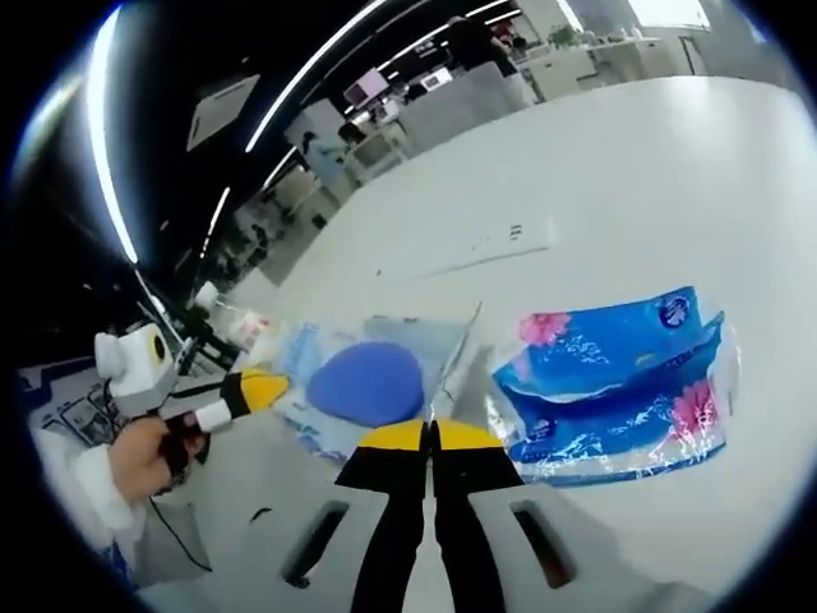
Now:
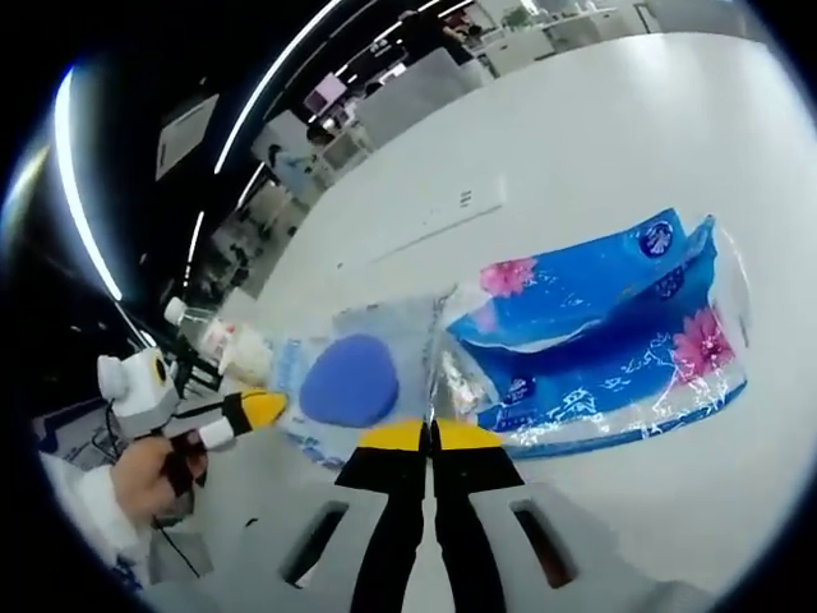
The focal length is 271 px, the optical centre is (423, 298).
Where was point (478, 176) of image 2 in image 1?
[522, 211]
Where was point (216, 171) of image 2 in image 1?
[246, 150]
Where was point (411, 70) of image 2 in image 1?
[458, 80]
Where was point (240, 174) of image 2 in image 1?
[270, 156]
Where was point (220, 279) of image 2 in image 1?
[237, 255]
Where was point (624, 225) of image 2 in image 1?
[648, 294]
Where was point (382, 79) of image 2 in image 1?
[424, 81]
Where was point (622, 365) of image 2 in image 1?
[630, 419]
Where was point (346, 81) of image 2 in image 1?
[387, 76]
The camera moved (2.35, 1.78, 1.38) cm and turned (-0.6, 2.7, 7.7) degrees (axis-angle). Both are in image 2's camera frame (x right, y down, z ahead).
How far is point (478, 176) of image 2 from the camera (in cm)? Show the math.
Same point in image 1: (522, 211)
Lens distortion: too large to triangulate
Estimated depth ≈ 26.5 cm
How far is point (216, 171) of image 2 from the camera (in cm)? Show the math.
Same point in image 1: (246, 150)
Lens distortion: too large to triangulate
Estimated depth ≈ 348.0 cm
